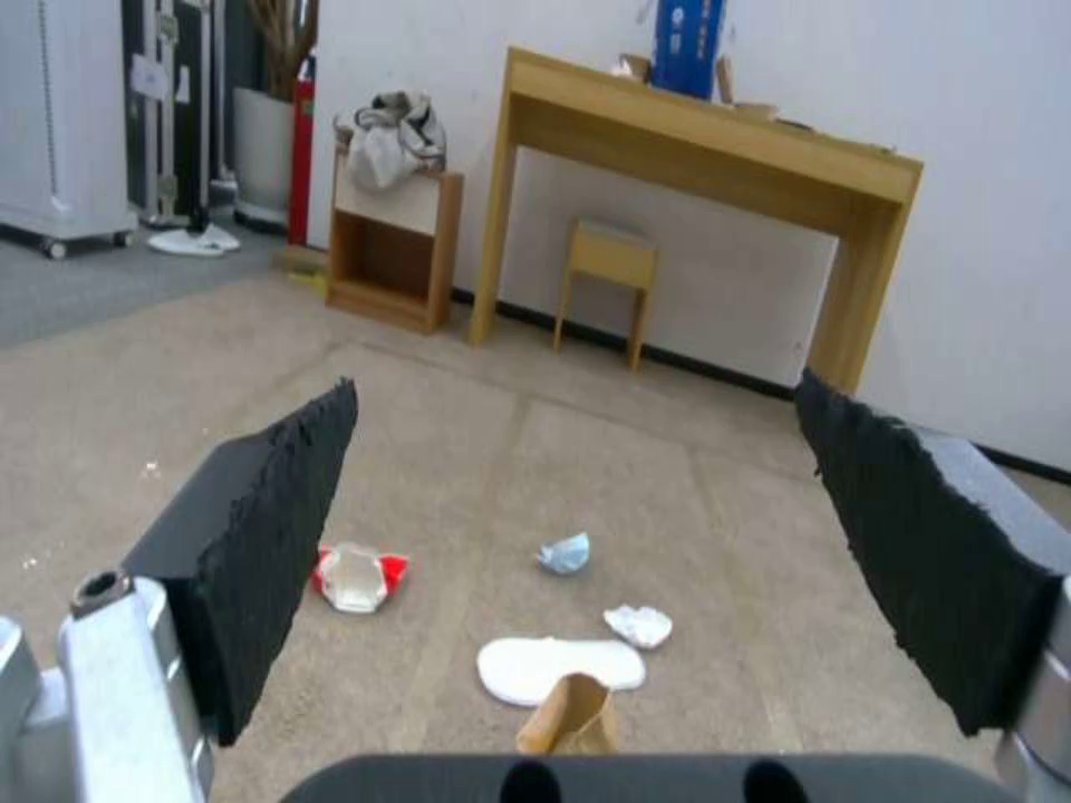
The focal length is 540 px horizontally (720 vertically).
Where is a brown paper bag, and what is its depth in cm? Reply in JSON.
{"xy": [575, 723], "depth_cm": 73.9}
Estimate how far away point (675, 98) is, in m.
1.866
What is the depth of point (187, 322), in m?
1.631
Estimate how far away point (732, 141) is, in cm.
187.8
